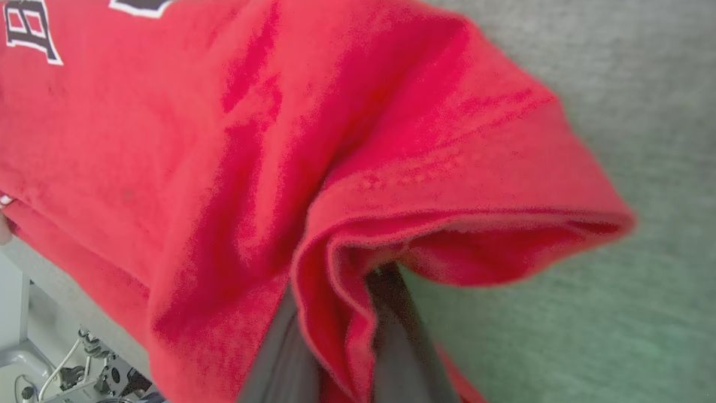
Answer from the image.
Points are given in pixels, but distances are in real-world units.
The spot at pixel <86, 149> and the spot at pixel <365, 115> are 14.5 cm apart.
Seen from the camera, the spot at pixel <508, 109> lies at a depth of 8.2 cm.
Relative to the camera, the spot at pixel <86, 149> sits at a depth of 16.1 cm.
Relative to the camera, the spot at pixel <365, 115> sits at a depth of 9.1 cm.
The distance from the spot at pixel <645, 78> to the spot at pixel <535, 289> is 5.1 cm.
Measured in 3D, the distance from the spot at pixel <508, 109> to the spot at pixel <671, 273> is 4.9 cm.
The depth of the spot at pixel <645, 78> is 7.6 cm.
